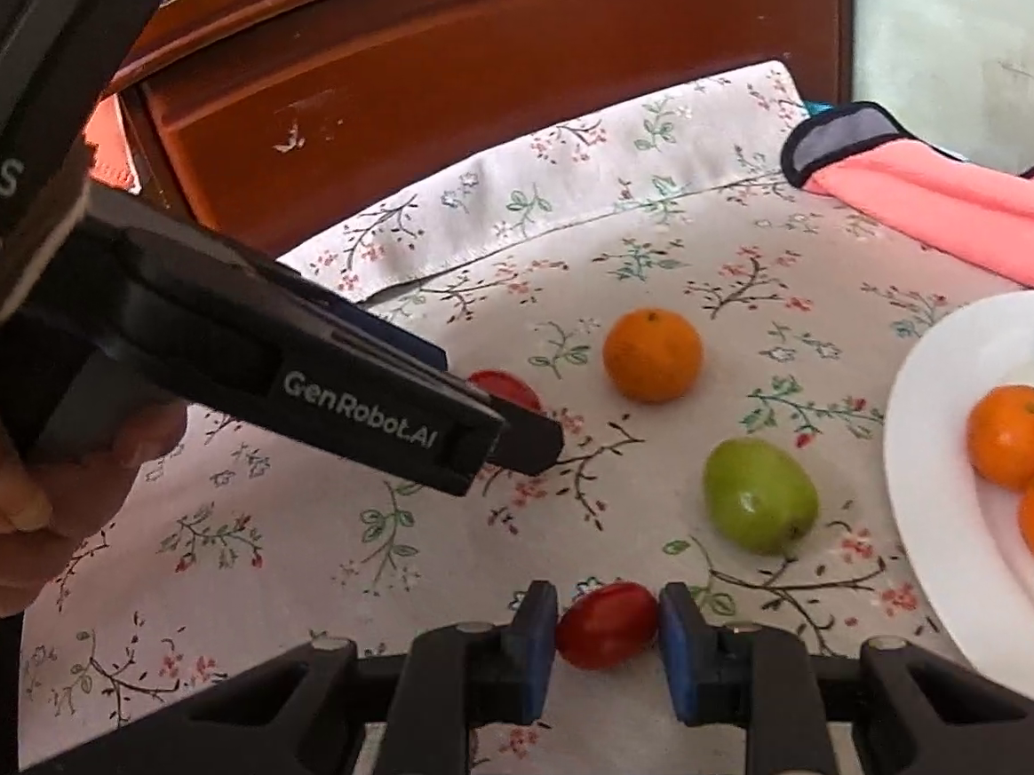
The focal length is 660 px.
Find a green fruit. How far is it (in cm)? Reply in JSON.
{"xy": [763, 501], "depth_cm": 16.6}
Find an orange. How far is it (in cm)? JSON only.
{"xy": [1014, 424], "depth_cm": 16.3}
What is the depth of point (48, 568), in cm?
11.7
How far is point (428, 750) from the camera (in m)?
0.063
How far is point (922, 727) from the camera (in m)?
0.063
